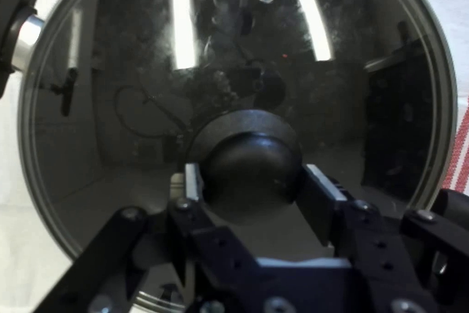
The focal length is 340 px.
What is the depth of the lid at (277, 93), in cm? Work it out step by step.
Real span: about 25.9 cm
Edges: (20, 126), (452, 72)
Span in the image = sqrt((452 - 20)^2 + (126 - 72)^2) = 435 px
Distance = focal length * real span / span in the image = 340 * 25.9 / 435 = 20.2 cm
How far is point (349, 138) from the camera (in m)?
0.21
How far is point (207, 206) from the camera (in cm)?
17.1
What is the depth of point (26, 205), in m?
0.34
